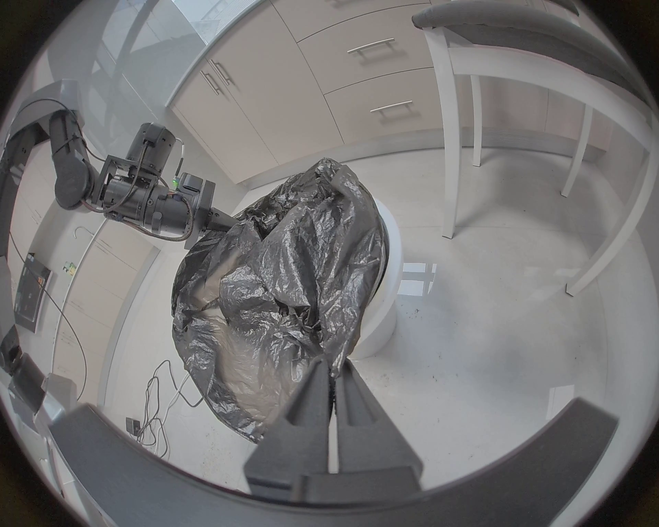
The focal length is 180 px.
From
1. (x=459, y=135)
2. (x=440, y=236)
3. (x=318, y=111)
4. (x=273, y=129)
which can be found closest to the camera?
(x=459, y=135)

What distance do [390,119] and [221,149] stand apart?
900 millimetres

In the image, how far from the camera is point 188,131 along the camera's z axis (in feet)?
2.282

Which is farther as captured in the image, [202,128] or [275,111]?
[202,128]

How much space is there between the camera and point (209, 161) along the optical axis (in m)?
0.857

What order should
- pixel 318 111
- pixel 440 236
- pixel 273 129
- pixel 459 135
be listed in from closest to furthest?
pixel 459 135 → pixel 440 236 → pixel 318 111 → pixel 273 129

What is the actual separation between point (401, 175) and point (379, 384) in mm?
651

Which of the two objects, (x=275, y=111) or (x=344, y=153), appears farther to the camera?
(x=344, y=153)

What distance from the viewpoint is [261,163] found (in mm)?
858

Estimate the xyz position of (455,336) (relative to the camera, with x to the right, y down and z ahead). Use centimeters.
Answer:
(23.8, 13.6, 27.9)

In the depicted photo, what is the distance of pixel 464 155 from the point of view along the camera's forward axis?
0.518 meters

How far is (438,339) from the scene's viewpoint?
0.290 m

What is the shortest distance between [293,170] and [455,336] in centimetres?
102.9

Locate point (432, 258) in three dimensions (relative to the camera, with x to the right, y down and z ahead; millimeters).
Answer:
(241, -14, 382)

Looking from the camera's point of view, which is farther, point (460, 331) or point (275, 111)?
point (275, 111)

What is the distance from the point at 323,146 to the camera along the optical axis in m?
0.704

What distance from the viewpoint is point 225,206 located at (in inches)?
39.54

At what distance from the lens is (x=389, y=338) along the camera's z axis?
327 millimetres

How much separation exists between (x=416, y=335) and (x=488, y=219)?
0.360 m

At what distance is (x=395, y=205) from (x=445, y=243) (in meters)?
0.204

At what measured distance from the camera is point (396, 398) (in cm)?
26.3

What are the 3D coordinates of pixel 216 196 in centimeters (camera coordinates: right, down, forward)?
(-70.2, -41.6, 94.2)

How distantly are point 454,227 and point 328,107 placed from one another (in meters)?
0.622
